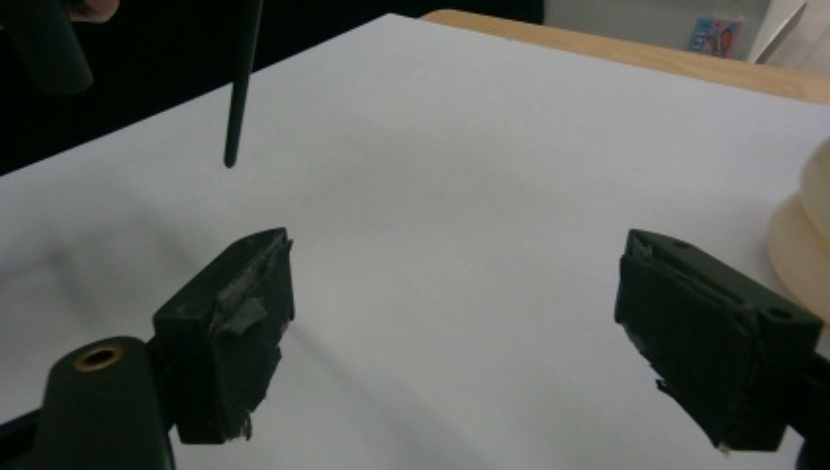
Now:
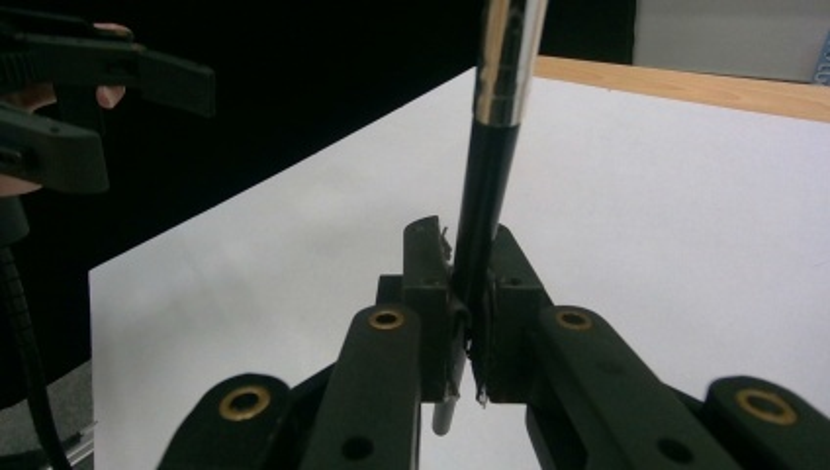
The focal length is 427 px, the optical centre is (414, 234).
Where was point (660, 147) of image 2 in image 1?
[545, 87]
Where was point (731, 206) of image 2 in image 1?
[592, 132]
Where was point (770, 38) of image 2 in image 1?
[654, 22]
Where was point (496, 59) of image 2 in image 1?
moved
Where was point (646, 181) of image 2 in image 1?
[531, 113]
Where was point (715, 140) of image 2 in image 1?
[588, 83]
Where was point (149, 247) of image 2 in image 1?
[37, 172]
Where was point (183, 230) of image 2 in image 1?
[78, 155]
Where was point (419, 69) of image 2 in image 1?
[337, 22]
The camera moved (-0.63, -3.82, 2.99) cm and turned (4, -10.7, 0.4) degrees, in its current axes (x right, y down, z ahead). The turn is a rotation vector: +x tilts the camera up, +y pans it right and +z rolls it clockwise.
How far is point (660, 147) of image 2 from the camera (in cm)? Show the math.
In image 1: (545, 87)
Lens distortion: small
Corrected for the turn = (545, 87) rotated by (-4, 10.7, -0.4) degrees = (634, 108)
Parallax in y = 108 - 147 = -39 px
Pixels from centre = 108 - 234 = -126 px
Depth = (focal length * move down - pixels from centre * move ahead) / parallax = (427 * (-3.82) - (-126) * 2.99) / (-39) = (-1631.14 - (-376.74)) / (-39) = -1254.4 / (-39) = 32.2 cm
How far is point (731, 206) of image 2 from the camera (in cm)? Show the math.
In image 1: (592, 132)
Lens distortion: small
Corrected for the turn = (592, 132) rotated by (-4, 10.7, -0.4) degrees = (690, 153)
Parallax in y = 153 - 206 = -53 px
Pixels from centre = 153 - 234 = -81 px
Depth = (focal length * move down - pixels from centre * move ahead) / parallax = (427 * (-3.82) - (-81) * 2.99) / (-53) = (-1631.14 - (-242.19)) / (-53) = -1388.95 / (-53) = 26.2 cm
